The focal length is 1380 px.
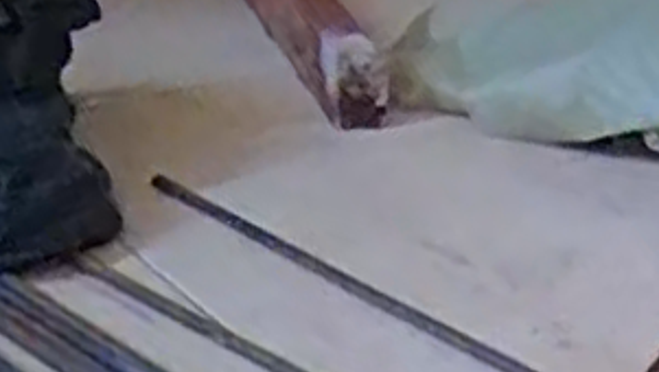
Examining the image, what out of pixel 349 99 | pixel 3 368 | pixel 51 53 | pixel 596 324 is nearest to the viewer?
pixel 3 368

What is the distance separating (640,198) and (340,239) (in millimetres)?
191

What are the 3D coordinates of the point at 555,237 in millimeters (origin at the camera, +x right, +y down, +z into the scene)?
(133, 30, 813)

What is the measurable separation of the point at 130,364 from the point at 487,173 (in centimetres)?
30.7

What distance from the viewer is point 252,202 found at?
2.735 feet

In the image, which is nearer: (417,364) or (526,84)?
(417,364)

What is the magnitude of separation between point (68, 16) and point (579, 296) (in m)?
0.336

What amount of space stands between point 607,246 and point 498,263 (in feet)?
0.218

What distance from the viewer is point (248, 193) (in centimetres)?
84.4

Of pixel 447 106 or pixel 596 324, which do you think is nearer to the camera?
pixel 596 324

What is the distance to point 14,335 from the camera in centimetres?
67.0

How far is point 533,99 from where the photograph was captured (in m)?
0.877

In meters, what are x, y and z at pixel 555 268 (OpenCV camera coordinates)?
(0.128, 0.047, 0.782)

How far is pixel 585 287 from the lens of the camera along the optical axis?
30.02 inches

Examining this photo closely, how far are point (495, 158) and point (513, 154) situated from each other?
0.50 inches

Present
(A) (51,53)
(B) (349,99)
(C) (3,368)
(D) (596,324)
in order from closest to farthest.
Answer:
(C) (3,368), (D) (596,324), (A) (51,53), (B) (349,99)

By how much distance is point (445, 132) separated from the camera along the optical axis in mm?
924

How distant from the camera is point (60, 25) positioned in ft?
2.644

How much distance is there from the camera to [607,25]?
0.895 metres

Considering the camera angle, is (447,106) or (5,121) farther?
(447,106)

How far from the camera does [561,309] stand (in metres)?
0.746

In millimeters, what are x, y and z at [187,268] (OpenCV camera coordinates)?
(-75, 44, 732)

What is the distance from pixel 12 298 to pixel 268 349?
0.437ft
